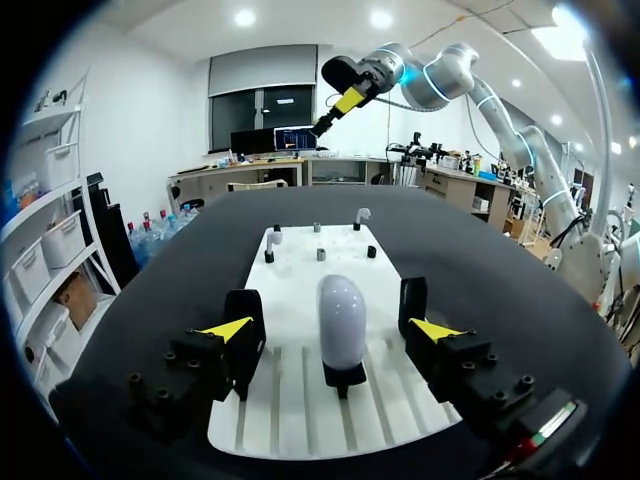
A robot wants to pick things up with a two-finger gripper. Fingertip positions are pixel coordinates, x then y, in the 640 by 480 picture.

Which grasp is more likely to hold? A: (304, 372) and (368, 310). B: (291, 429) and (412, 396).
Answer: A

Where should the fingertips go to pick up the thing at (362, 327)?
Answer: [[299, 340], [381, 338]]

